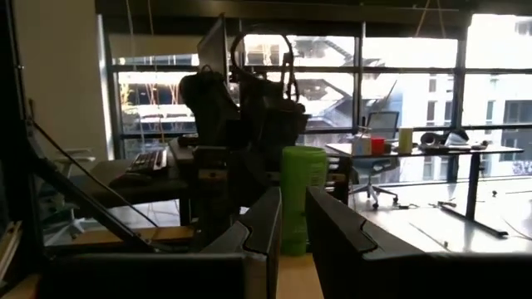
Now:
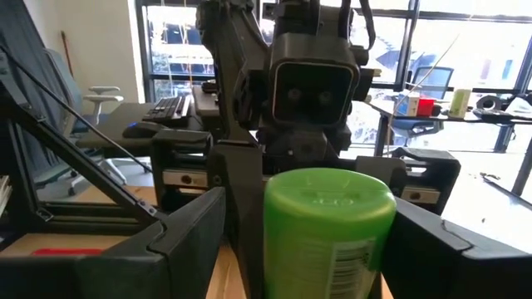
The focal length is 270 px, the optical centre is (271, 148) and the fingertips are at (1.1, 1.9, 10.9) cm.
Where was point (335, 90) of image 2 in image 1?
[291, 123]
